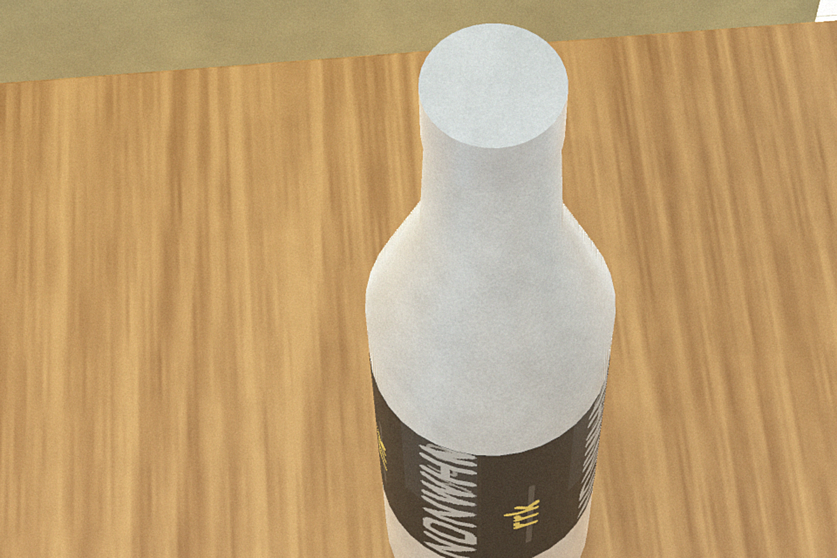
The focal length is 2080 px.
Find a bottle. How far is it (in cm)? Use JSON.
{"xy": [490, 317], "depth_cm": 46.2}
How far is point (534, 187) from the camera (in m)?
0.43
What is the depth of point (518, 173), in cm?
41.9
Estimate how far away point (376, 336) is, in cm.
49.1
